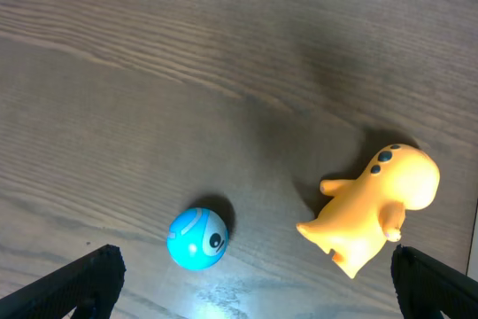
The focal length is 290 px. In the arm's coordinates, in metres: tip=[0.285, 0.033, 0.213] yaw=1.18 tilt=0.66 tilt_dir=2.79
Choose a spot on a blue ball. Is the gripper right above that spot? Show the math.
Blue ball: at (197, 236)
Spot straight below the gripper: (258, 231)
Error right in the image: about -0.053 m
Error up in the image: about -0.002 m
Image right, in the arm's axes = (cos(yaw), sin(yaw)) = (cos(1.18), sin(1.18)) = (0.381, 0.925)
Image up, in the arm's axes = (-sin(yaw), cos(yaw)) = (-0.925, 0.381)
Move = error right * image right + error up * image up = -0.053 * (0.381, 0.925) + (-0.002) * (-0.925, 0.381) = (-0.018, -0.050) m
Goal = tip + move = (0.285, 0.033) + (-0.018, -0.050) = (0.267, -0.017) m
Length of the move = sqrt((-0.018)^2 + (-0.050)^2) = 0.053 m
Lined up (within 0.02 m)? 0.053 >= 0.02, so no
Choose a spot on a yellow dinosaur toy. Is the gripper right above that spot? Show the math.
Yellow dinosaur toy: at (359, 221)
Spot straight below the gripper: (258, 231)
Error right in the image: about 0.091 m
Error up in the image: about 0.012 m
Image right, in the arm's axes = (cos(yaw), sin(yaw)) = (cos(1.18), sin(1.18)) = (0.381, 0.925)
Image up, in the arm's axes = (-sin(yaw), cos(yaw)) = (-0.925, 0.381)
Move = error right * image right + error up * image up = 0.091 * (0.381, 0.925) + 0.012 * (-0.925, 0.381) = (0.024, 0.089) m
Goal = tip + move = (0.285, 0.033) + (0.024, 0.089) = (0.309, 0.122) m
Length of the move = sqrt(0.024^2 + 0.089^2) = 0.092 m
Lined up (within 0.02 m)? 0.092 >= 0.02, so no
